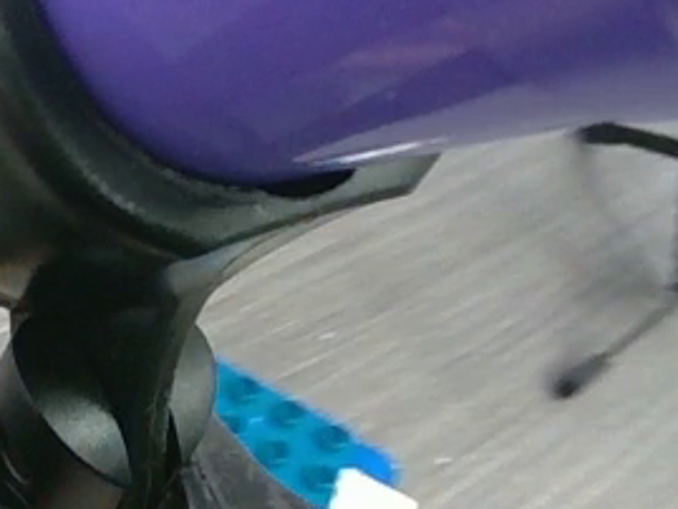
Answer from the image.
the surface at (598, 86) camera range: 0.068 m
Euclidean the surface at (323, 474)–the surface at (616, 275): 0.248 m
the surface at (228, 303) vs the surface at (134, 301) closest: the surface at (134, 301)
